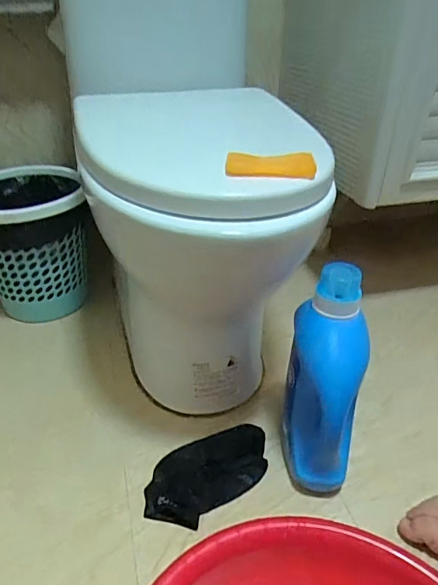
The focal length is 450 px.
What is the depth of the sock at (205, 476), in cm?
66.8
